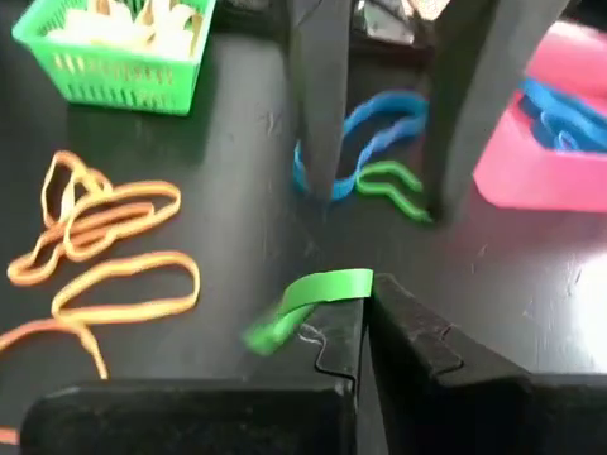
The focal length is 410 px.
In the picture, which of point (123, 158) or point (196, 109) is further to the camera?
point (196, 109)

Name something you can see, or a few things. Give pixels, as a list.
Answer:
- green rubber band (304, 303)

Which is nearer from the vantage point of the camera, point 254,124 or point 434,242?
point 434,242

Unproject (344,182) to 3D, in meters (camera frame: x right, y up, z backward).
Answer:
(0.030, 0.032, -0.293)

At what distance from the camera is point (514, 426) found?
0.037 m

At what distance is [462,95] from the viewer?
0.298ft

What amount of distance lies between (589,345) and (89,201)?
0.331 m

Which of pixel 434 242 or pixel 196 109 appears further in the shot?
pixel 196 109

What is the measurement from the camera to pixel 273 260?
26.2 cm

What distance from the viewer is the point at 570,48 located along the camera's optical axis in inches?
15.57

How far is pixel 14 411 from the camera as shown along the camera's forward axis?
194 mm

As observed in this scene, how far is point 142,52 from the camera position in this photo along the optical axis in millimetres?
278

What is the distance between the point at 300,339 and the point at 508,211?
11.85 inches

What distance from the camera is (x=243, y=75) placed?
1.220 feet

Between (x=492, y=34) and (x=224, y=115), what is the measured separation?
0.275 meters

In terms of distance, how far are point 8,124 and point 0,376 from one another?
0.180 meters

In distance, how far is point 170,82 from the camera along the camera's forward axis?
0.299 meters

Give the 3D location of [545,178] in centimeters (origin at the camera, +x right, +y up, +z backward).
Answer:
(17.7, 3.6, -28.7)
